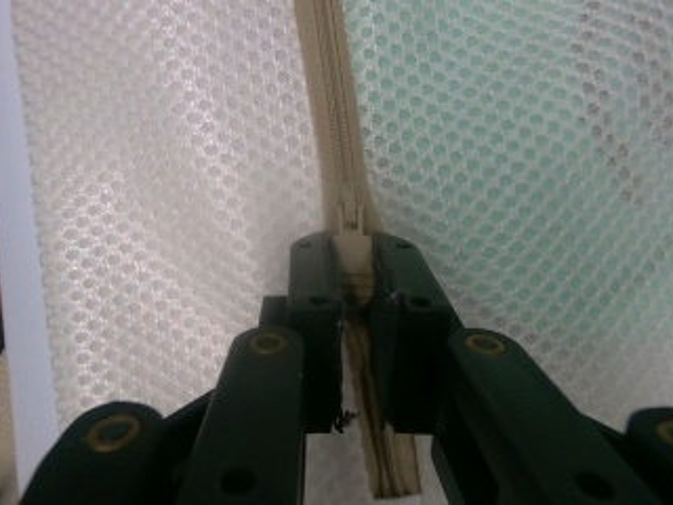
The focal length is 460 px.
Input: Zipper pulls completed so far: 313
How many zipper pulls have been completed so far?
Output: 313 zipper pulls
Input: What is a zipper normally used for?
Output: Fastening and unfastening fabric edges
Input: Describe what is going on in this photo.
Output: A dark two-fingered gripper is positioned around the slider of a tan zipper. The zipper runs between panels of pale mesh fabric, and the right side of the mesh has a greenish tint.
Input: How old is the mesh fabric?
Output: I can't tell the fabric's age from a photo.
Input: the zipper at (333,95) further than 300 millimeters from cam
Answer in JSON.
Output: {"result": false}
